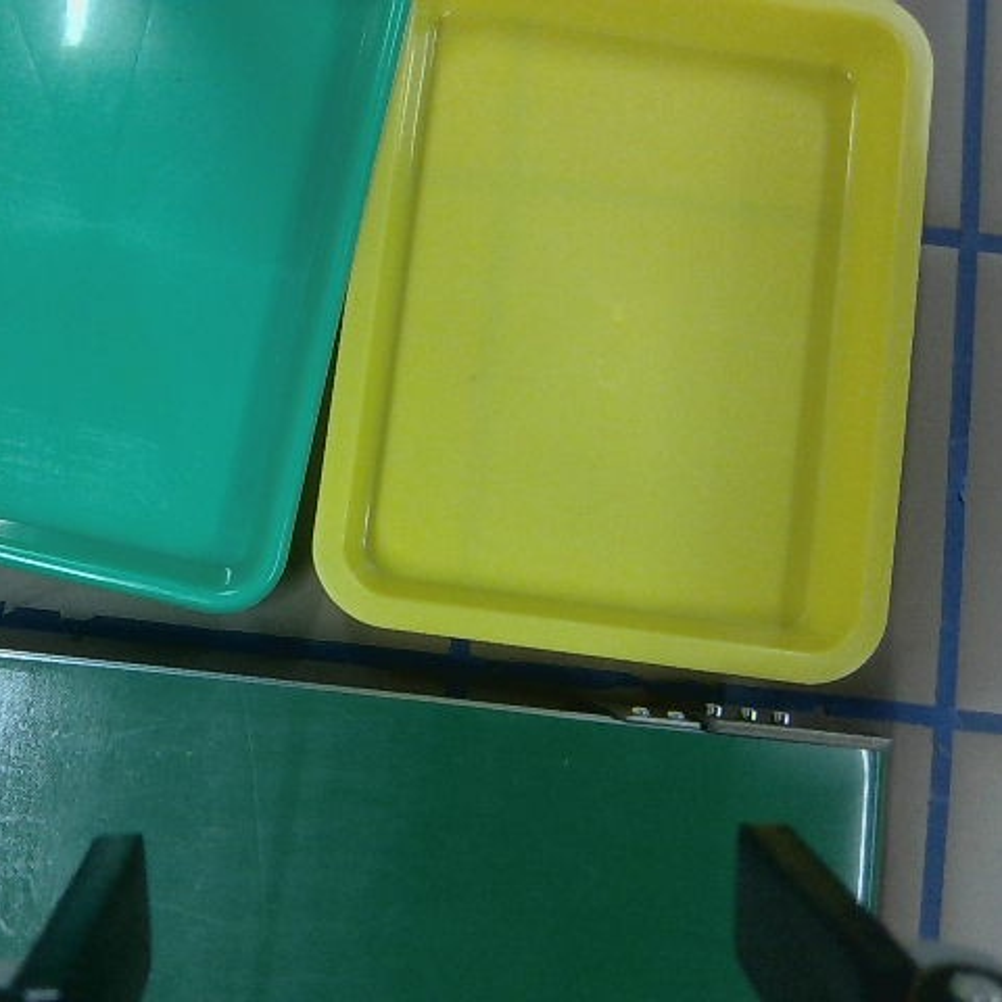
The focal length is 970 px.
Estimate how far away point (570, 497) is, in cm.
46.3
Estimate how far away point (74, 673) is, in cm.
38.6
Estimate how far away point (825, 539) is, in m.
0.457
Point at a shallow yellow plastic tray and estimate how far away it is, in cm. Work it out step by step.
Pixel: (621, 401)
Endpoints: (349, 294), (908, 347)
Size in the image = sqrt((908 - 349)^2 + (347 - 294)^2) = 562 px
Real size: about 25.8 cm
Distance from the camera = focal length * real size / size in the image = 970 * 25.8 / 562 = 44.5 cm
